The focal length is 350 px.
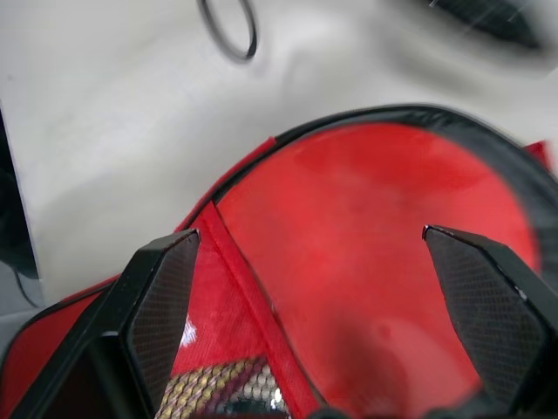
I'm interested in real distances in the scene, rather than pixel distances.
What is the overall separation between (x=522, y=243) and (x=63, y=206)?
25.5 centimetres

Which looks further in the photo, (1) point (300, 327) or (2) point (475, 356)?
(1) point (300, 327)

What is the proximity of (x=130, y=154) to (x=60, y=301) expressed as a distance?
102 mm

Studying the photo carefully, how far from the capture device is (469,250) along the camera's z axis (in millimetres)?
80

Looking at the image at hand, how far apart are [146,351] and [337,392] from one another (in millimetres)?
97

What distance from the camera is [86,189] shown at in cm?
22.2

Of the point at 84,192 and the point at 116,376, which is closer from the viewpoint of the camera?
the point at 116,376

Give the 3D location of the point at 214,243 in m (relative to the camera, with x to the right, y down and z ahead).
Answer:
(-0.030, 0.017, 0.173)

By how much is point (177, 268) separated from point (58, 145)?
21.8cm

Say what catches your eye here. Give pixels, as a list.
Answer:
- red case [366,227]

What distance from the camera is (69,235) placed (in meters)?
0.207

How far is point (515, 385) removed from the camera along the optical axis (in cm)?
6.5

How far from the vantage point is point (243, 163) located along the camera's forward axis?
0.197 m

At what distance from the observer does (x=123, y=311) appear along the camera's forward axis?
0.203 feet

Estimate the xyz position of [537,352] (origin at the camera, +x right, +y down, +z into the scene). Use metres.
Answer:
(0.046, 0.025, 0.060)

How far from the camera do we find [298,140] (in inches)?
7.81

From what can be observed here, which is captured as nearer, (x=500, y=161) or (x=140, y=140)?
(x=500, y=161)

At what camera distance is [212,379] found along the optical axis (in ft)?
0.470
